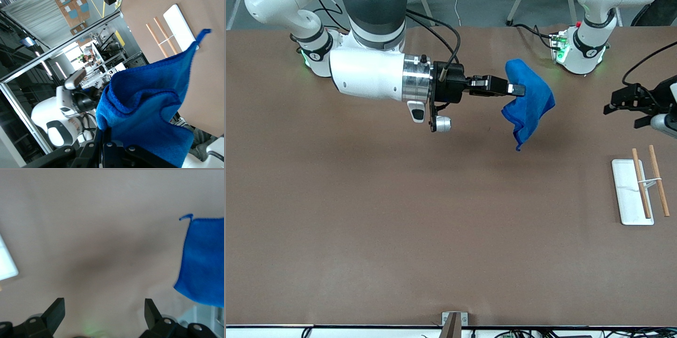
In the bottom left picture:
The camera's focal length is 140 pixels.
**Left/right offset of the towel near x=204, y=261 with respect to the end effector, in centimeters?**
My estimate is 18.7 cm right.

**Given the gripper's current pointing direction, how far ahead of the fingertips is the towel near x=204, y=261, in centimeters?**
About 10.0 cm.

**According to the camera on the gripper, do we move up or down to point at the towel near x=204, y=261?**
Head up to aim at the towel near x=204, y=261.

